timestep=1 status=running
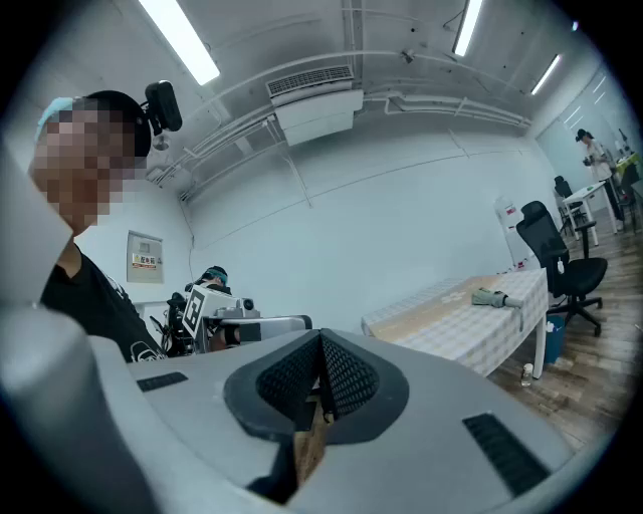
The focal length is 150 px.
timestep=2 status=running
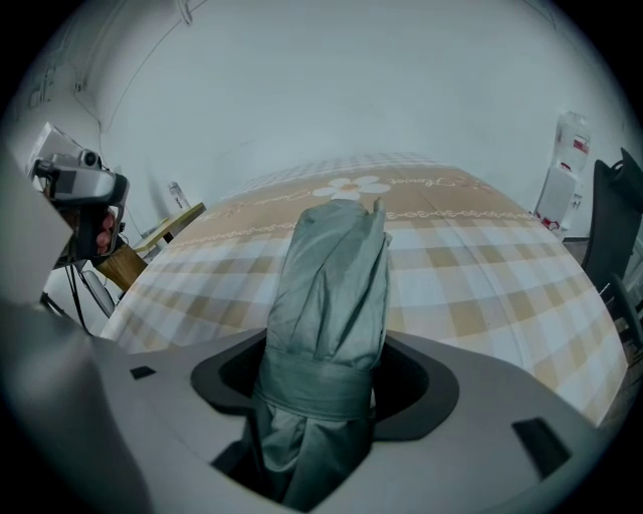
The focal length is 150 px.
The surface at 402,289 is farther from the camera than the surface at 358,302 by four centimetres.
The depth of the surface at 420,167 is thirty-nine centimetres.
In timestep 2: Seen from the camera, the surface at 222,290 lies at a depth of eighteen centimetres.
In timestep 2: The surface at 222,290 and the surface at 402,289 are twenty-one centimetres apart.
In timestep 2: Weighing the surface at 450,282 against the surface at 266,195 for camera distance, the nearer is the surface at 450,282.
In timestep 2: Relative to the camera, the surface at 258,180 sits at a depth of seventy-two centimetres.
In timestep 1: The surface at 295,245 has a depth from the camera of one hundred sixty-four centimetres.
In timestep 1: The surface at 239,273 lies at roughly one hundred sixty-nine centimetres from the camera.
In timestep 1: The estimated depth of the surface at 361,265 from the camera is one hundred fifty-one centimetres.
